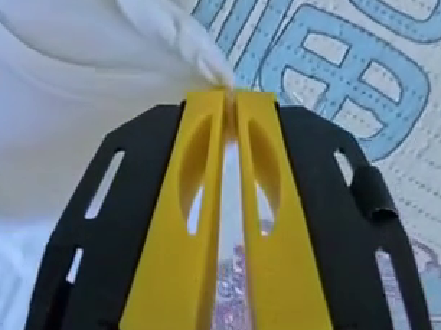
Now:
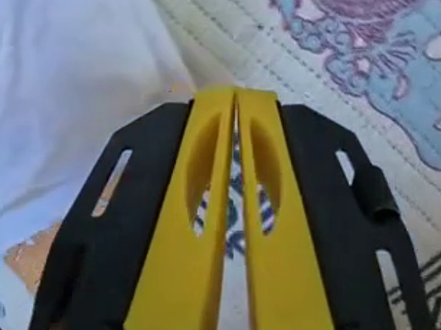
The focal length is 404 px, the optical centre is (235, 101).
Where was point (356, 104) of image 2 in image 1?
out of view
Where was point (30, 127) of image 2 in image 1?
out of view
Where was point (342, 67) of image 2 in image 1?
out of view
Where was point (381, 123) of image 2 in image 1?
out of view
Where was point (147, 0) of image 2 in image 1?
out of view
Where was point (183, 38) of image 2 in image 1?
out of view
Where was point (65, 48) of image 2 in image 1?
out of view
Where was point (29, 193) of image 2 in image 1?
out of view
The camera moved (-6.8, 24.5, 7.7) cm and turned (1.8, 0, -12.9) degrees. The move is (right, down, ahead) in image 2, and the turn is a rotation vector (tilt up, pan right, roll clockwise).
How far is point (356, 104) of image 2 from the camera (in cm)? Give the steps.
In image 1: out of view, so can't triangulate
Estimated depth: about 19.0 cm
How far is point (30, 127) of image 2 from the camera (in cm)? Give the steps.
In image 1: out of view, so can't triangulate
Estimated depth: about 26.0 cm
